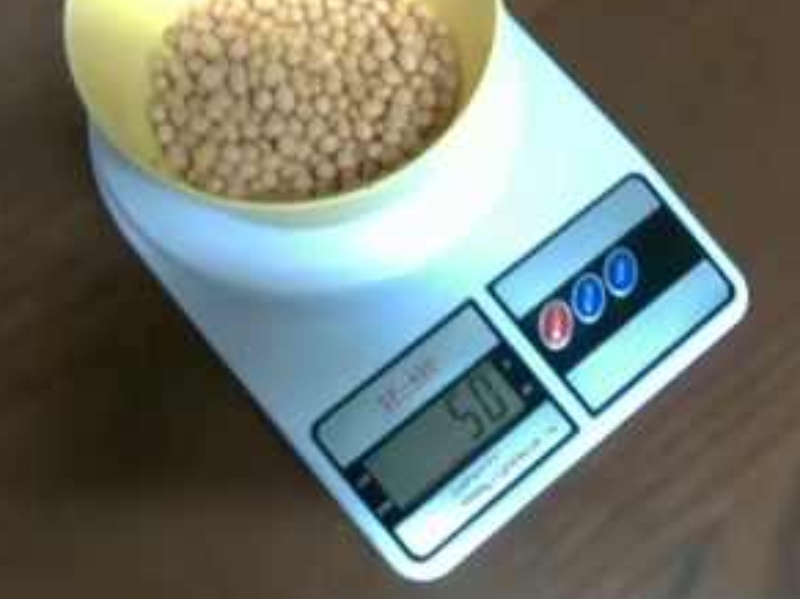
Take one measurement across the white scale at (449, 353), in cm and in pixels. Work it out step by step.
Real size ≈ 15.2 cm
Edge pixels: (240, 377), (582, 92)
Size in the image = √((582 − 240)² + (377 − 92)²) = 445 px
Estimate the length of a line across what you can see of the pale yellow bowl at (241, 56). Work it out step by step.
Real size ≈ 11.6 cm
Edge pixels: (67, 56), (490, 56)
Size in the image = 490 − 67 = 423 px
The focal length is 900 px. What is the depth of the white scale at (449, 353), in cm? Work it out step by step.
Depth = focal length × real size ÷ size in the image = 900 × 15.2 ÷ 445 = 30.7 cm
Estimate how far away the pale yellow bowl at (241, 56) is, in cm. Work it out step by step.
Depth = focal length × real size ÷ size in the image = 900 × 11.6 ÷ 423 = 24.7 cm
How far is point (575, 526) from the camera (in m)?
0.297
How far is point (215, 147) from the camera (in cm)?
26.4
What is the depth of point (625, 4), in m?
0.347
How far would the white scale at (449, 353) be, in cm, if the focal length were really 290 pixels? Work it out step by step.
Depth = focal length × real size ÷ size in the image = 290 × 15.2 ÷ 445 = 9.9 cm
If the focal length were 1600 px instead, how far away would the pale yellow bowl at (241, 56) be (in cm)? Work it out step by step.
Depth = focal length × real size ÷ size in the image = 1600 × 11.6 ÷ 423 = 43.9 cm
